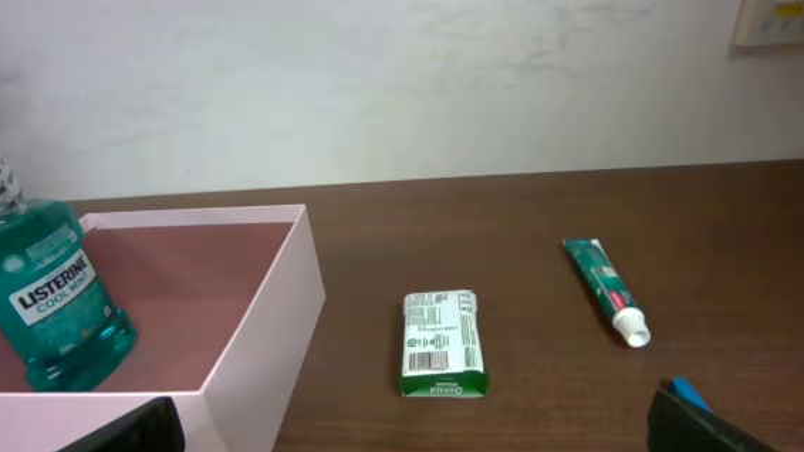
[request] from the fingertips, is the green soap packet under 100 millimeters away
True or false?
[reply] False
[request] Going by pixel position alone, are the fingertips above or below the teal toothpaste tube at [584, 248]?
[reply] Below
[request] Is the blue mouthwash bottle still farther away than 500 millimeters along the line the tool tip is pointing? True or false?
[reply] False
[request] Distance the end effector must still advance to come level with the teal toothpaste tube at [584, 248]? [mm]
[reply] 314
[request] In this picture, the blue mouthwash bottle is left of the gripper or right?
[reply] left
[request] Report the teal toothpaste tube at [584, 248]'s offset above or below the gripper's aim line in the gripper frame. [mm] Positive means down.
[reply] 99
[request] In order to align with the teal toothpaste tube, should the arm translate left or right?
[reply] right
